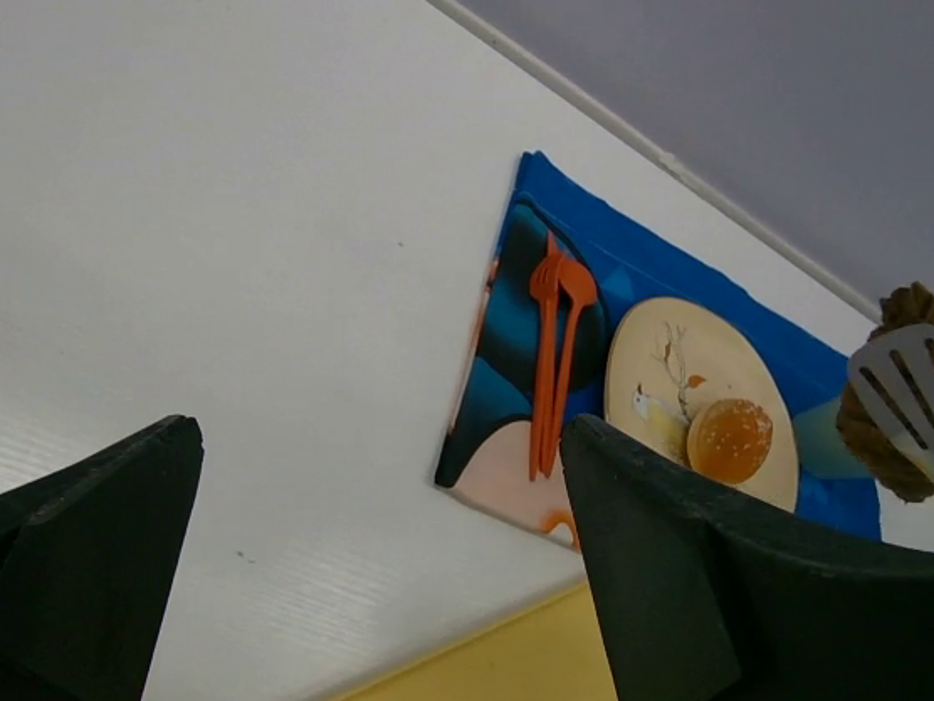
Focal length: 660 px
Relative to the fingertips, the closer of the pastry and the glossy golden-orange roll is the pastry.
